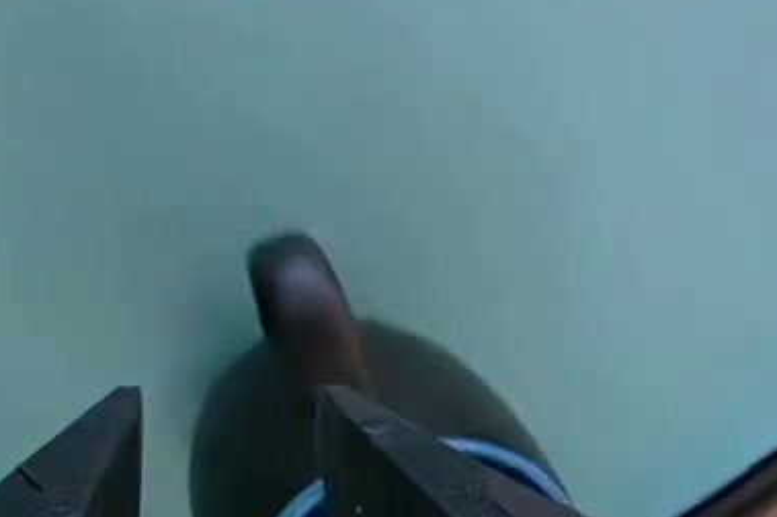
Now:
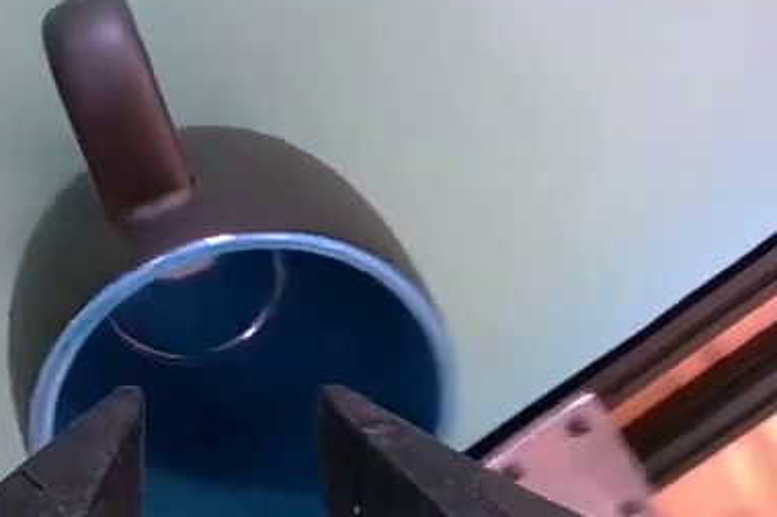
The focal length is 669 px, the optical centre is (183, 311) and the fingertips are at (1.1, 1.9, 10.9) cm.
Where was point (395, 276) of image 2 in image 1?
[532, 467]
